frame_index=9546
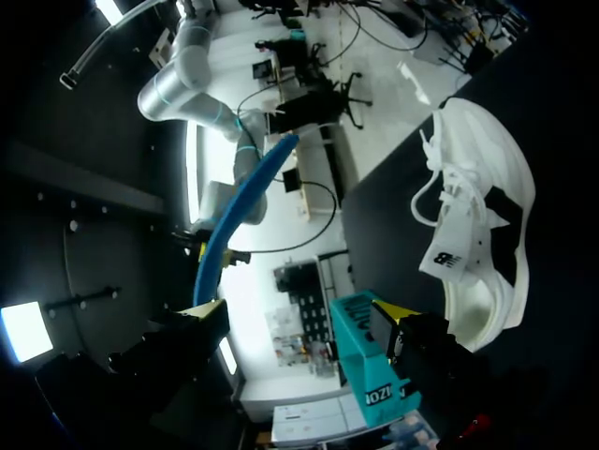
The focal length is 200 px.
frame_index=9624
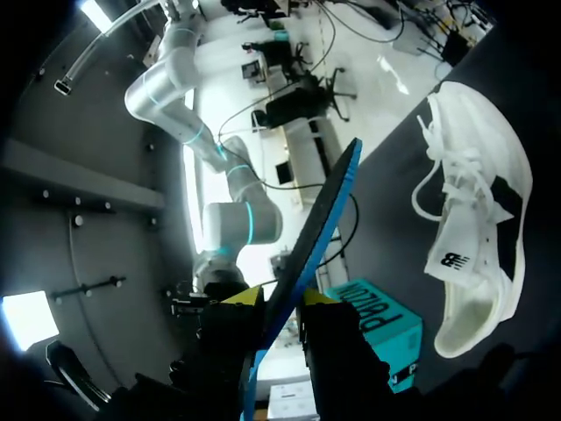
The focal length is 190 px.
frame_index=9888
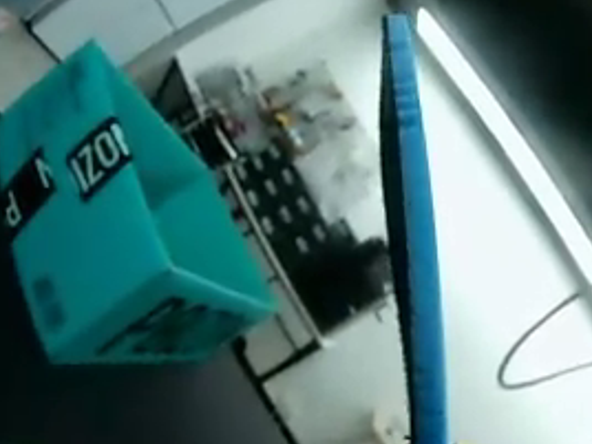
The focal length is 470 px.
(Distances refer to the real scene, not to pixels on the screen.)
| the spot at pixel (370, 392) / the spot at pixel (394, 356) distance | 28 centimeters. |
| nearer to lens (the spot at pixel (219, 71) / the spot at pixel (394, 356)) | The spot at pixel (394, 356). |
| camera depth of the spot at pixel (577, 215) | 253 centimeters. |
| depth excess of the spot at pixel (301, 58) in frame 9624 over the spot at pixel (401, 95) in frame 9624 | 152 centimeters. |
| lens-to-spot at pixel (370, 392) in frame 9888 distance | 286 centimeters. |
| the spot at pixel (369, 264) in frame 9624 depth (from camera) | 56 centimeters. |
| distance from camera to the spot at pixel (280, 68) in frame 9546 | 286 centimeters. |
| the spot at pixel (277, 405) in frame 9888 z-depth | 296 centimeters. |
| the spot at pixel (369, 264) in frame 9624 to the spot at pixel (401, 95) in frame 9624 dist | 120 centimeters. |
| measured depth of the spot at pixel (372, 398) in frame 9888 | 284 centimeters. |
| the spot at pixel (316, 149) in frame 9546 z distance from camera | 321 centimeters. |
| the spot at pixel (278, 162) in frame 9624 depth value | 318 centimeters. |
